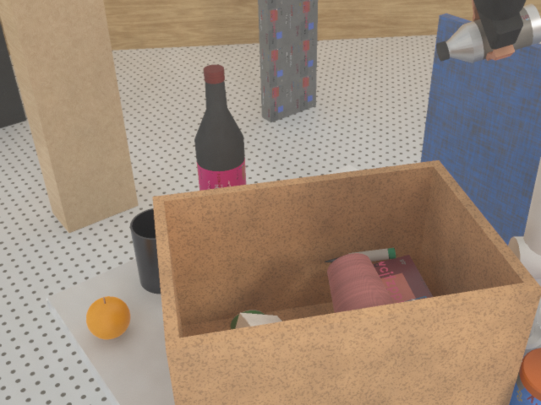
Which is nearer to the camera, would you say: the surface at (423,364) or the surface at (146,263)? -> The surface at (423,364).
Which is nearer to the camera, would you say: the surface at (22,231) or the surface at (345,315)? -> The surface at (345,315).
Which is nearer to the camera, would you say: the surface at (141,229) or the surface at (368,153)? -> The surface at (141,229).
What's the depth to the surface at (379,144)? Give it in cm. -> About 267.8 centimeters.
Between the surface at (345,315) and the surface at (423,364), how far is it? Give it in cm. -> About 12.2 centimeters.
